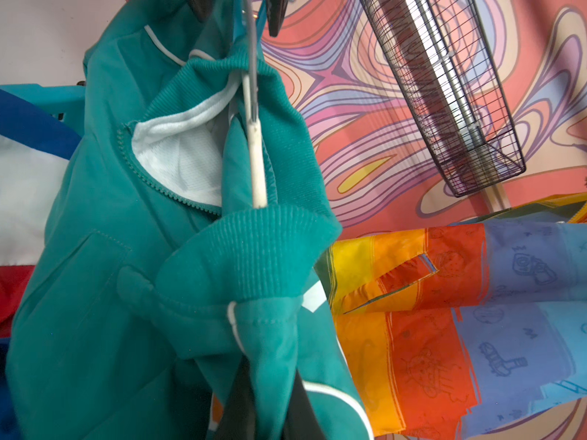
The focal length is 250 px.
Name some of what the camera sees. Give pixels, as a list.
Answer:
- white hanger (255,167)

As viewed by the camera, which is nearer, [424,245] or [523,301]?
[523,301]

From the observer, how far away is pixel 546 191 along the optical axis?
57.8 cm

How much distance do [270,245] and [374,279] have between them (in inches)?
11.27

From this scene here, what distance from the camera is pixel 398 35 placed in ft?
1.631

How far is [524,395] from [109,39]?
15.26 inches

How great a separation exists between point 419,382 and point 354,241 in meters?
0.175

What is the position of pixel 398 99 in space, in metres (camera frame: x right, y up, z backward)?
(0.222, 0.242, -0.560)

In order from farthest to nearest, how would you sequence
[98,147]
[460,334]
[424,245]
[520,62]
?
1. [520,62]
2. [424,245]
3. [460,334]
4. [98,147]

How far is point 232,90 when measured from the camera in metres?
0.137

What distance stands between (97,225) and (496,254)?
0.333 metres

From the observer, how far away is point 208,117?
5.59 inches

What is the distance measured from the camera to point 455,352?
8.03 inches

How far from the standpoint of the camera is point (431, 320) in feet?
0.753

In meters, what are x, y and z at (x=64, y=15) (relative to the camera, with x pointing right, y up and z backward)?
(-0.367, 0.306, -0.351)

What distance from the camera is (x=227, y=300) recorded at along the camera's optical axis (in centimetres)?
8.0

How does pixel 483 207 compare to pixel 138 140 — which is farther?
pixel 483 207

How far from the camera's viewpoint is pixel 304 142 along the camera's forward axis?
14.6cm
